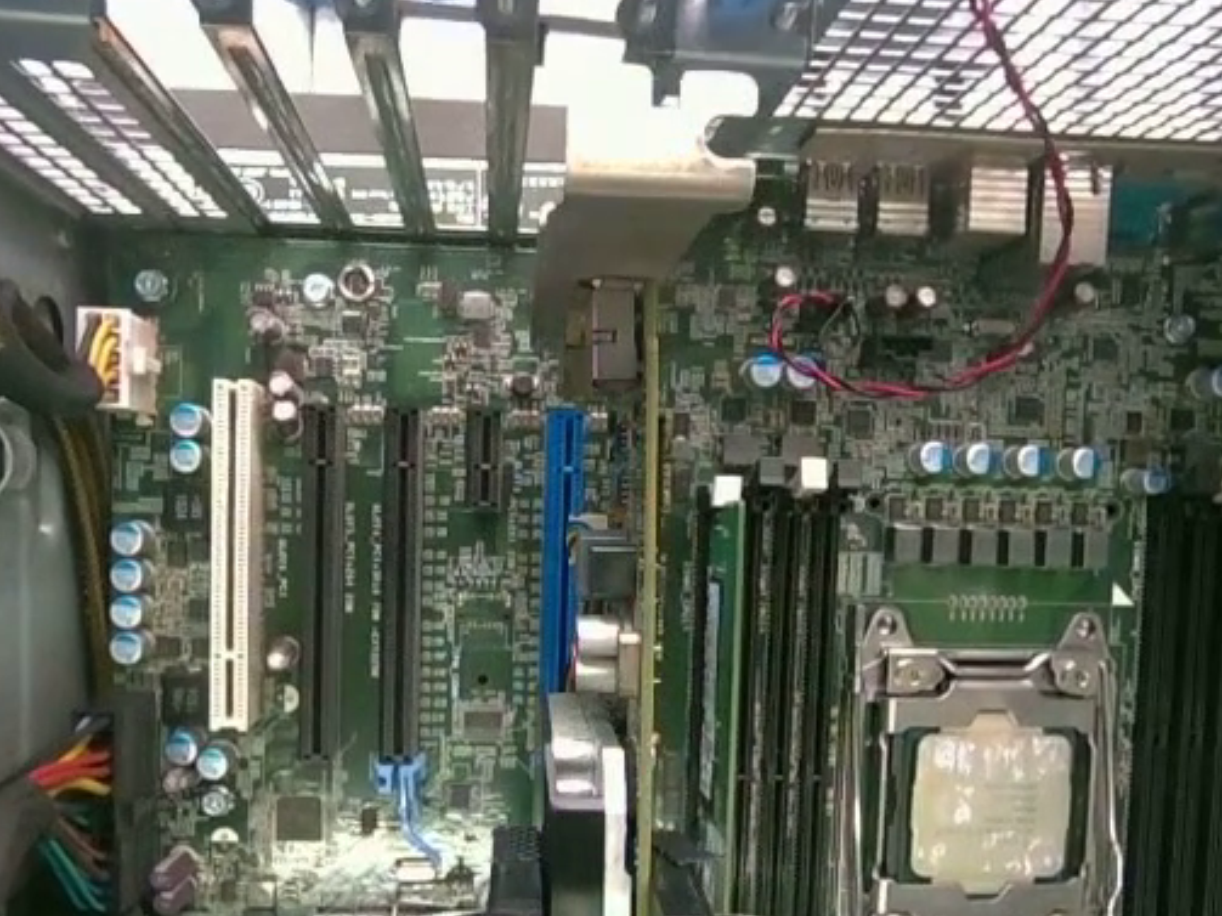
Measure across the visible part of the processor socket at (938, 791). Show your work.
Real size ≈ 7.7 cm
Endpoints: (836, 789), (1113, 796)
Apparent size = √((1113 - 836)² + (796 - 789)²) = 277 px
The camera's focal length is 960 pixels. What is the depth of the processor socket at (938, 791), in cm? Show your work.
Distance = focal length × real size / apparent size = 960 × 7.7 / 277 = 26.7 cm
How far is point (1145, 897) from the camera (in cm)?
25.9
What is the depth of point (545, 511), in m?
0.25
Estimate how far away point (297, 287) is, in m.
0.24
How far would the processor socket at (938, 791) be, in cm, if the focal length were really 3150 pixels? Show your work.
Distance = focal length × real size / apparent size = 3150 × 7.7 / 277 = 87.6 cm
